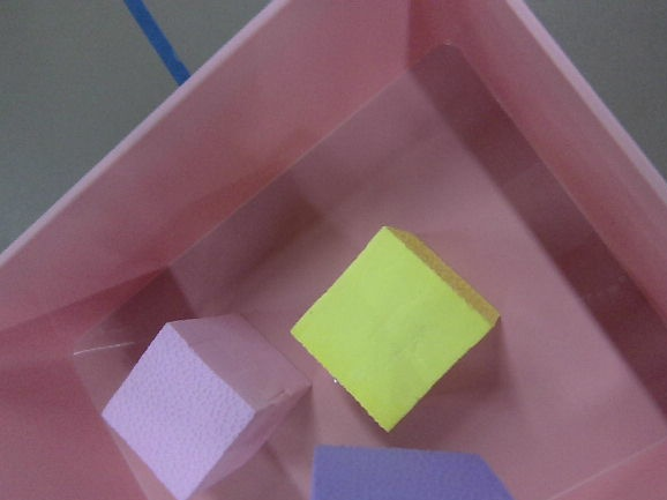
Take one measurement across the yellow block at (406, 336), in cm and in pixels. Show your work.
Physical size: about 5.9 cm
Endpoints: (342, 272), (444, 374)
Size in pixels = sqrt((444 - 342)^2 + (374 - 272)^2) = 144 px
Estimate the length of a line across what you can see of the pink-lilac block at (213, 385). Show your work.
Physical size: about 8.4 cm
Endpoints: (144, 464), (258, 335)
Size in pixels = sqrt((258 - 144)^2 + (464 - 335)^2) = 172 px
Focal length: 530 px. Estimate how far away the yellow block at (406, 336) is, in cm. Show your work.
Depth = focal length * physical size / size in pixels = 530 * 5.9 / 144 = 21.7 cm
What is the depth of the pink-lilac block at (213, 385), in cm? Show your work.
Depth = focal length * physical size / size in pixels = 530 * 8.4 / 172 = 25.9 cm
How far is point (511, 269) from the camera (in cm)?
26.6
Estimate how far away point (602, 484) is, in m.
0.25
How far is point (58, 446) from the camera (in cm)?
30.2
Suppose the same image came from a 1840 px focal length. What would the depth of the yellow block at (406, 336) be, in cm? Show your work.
Depth = focal length * physical size / size in pixels = 1840 * 5.9 / 144 = 75.4 cm
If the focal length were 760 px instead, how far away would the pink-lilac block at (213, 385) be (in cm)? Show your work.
Depth = focal length * physical size / size in pixels = 760 * 8.4 / 172 = 37.1 cm
